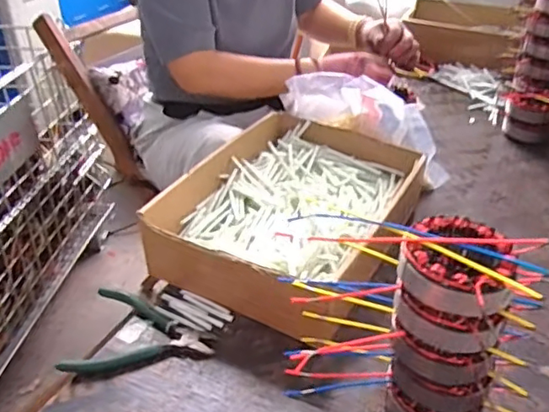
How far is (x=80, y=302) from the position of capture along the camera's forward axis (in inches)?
55.02

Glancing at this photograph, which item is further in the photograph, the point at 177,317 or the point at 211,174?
the point at 211,174

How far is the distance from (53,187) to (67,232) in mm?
142

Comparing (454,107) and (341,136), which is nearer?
(341,136)

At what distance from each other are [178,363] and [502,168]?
0.59m

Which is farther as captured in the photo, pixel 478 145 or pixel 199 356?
pixel 478 145

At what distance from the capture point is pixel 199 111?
1.05 m

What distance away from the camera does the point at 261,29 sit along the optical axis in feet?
3.37

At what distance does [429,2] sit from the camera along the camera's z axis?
133.4 cm

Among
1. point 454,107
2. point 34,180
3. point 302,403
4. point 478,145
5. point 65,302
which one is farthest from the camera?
point 65,302

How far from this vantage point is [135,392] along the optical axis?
0.54 metres

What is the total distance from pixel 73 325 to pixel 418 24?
109.9 centimetres

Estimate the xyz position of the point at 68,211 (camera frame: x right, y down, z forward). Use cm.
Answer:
(-48.4, 1.3, 133.0)

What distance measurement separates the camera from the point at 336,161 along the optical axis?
0.78 meters

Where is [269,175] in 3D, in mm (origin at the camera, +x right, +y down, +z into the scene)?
(-7, -41, 760)

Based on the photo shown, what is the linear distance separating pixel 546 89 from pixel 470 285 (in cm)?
71.6

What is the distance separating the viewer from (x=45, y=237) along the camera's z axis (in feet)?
4.07

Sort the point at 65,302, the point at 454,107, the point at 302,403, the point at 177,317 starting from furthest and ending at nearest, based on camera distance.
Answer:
the point at 65,302, the point at 454,107, the point at 177,317, the point at 302,403

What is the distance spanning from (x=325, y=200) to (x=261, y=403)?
0.27 meters

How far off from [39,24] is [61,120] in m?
0.22

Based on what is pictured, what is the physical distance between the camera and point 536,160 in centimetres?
91.1

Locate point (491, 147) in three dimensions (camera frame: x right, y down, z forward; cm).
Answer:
(36.6, -9.8, 93.8)

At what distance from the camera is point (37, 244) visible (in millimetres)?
1217
